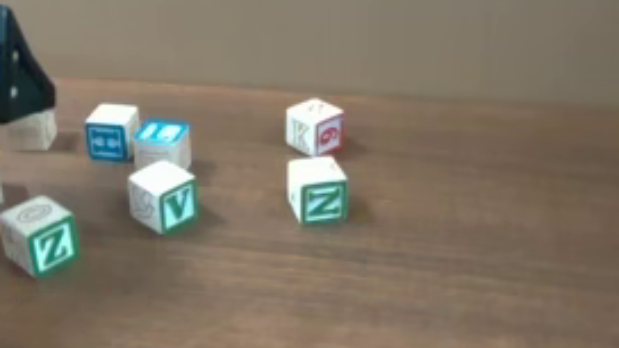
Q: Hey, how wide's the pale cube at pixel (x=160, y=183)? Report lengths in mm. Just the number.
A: 40
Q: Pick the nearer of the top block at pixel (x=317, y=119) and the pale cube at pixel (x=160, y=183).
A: pale cube
